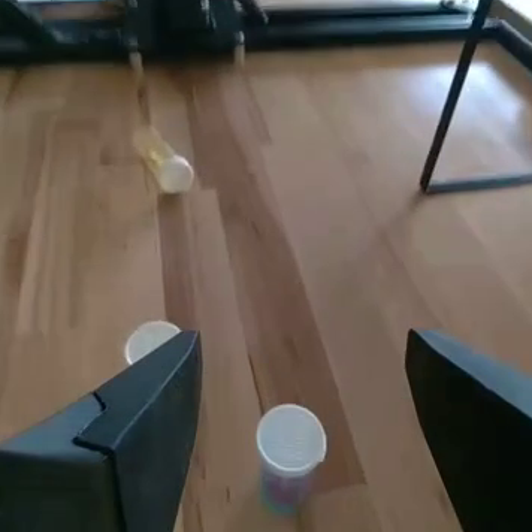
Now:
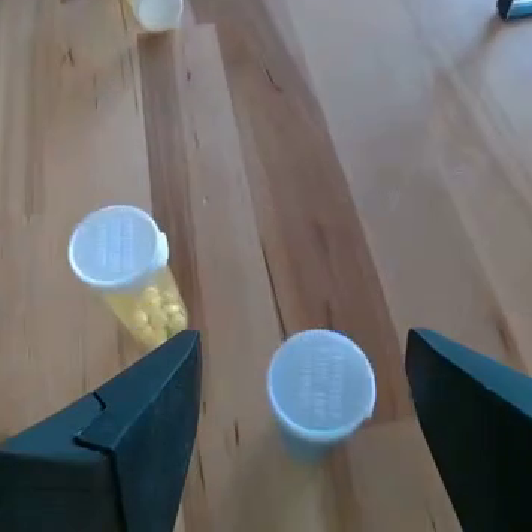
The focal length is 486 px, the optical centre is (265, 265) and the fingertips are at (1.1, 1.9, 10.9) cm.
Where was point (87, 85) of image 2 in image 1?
[118, 232]
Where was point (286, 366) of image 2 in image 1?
[269, 425]
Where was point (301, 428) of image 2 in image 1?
[278, 466]
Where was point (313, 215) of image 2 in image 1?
[286, 333]
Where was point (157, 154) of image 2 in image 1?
[170, 283]
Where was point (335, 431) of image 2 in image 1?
[303, 467]
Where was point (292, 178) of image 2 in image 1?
[271, 304]
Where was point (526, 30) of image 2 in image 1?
[441, 201]
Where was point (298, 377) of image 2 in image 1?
[277, 432]
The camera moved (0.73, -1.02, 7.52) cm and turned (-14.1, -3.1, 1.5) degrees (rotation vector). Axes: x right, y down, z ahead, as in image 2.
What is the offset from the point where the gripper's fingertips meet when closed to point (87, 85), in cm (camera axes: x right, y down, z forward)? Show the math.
In image 1: (118, 232)
Lens distortion: small
Corrected for the turn = (118, 232) rotated by (14.1, 3.1, -1.5) degrees = (138, 112)
Disparity in x = 138 − 87 = 51 px
Pixels from centre = 138 − 265 = -127 px
Depth = (focal length × move right − pixels from centre × move ahead) ÷ disparity = (486 × 0.73 − (-127) × 7.52) ÷ 51 = (354.78 − (-955.04)) ÷ 51 = 1309.82 ÷ 51 = 25.7 cm
Right of the camera = (x − centre x) × depth ÷ focal length = (87 − 265) × 25.7 ÷ 486 = -9.4 cm
Down from the camera = (y − centre y) × depth ÷ focal length = (85 − 265) × 25.7 ÷ 486 = -9.5 cm
Offset = (right, down, depth) − fingertips = (-9.4, -9.5, 25.7) − (1.1, 1.9, 10.9) = (-10.5, -11.4, 14.8) cm
Would closing now pinch that exact spot? no
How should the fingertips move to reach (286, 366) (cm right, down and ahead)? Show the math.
In image 1: (269, 425)
Lens distortion: small
Corrected for the turn = (269, 425) rotated by (14.1, 3.1, -1.5) degrees = (297, 300)
Disparity in y = 300 − 366 = -66 px
Pixels from centre = 300 − 265 = 35 px
Depth = (focal length × move down − pixels from centre × move ahead) ÷ disparity = (486 × (-1.02) − 35 × 7.52) ÷ (-66) = (-495.72 − 263.2) ÷ (-66) = -758.92 ÷ (-66) = 11.5 cm
Right of the camera = (x − centre x) × depth ÷ focal length = (286 − 265) × 11.5 ÷ 486 = 0.5 cm
Down from the camera = (y − centre y) × depth ÷ focal length = (366 − 265) × 11.5 ÷ 486 = 2.4 cm
Offset = (right, down, depth) − fingertips = (0.5, 2.4, 11.5) − (1.1, 1.9, 10.9) = (-0.6, 0.5, 0.6) cm
Would closing now pinch that exact spot? yes
